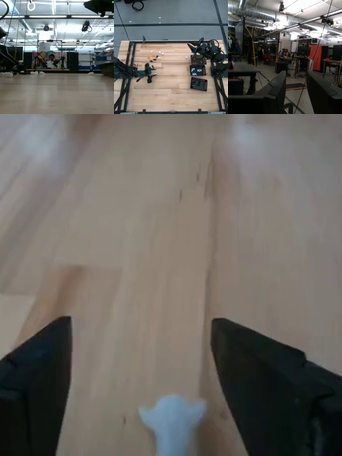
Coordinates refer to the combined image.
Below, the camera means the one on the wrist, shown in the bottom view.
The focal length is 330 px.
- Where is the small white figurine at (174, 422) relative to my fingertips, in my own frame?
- right 0.01 m, down 0.04 m, forward 0.01 m
